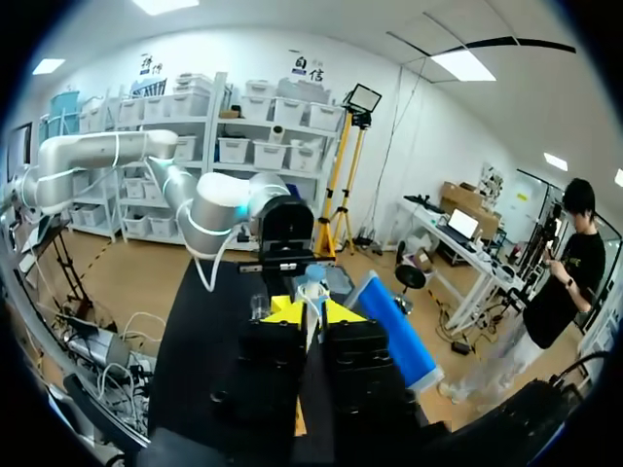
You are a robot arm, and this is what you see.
How far away does point [320, 244] sit from the point where this was shot?
(A) 0.28 m (B) 1.12 m (C) 0.56 m (D) 2.24 m
=> D
Let me know the depth of point [426, 337].
(A) 0.94 m (B) 1.47 m
=> B
Does point [390, 299] sit beyond the 0.6 m mark from the camera?
(A) No (B) Yes
=> A
Given point [404, 266] and point [172, 149], return the one farther from the camera.
(A) point [172, 149] (B) point [404, 266]
=> B
what depth is point [393, 86] at
(A) 2.06 m (B) 1.22 m
=> A
So how far away from us is point [431, 269] in this picture?
(A) 2.09 m (B) 4.61 m (C) 3.10 m (D) 1.40 m
=> A
